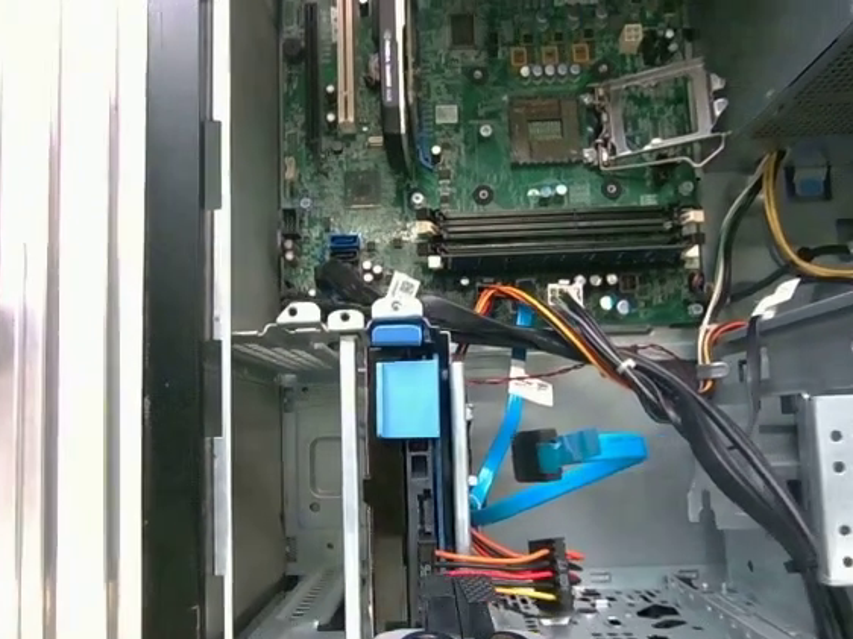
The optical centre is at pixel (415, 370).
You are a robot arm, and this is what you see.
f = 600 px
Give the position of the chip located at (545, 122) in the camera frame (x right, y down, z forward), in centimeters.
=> (7.7, -14.8, 35.6)
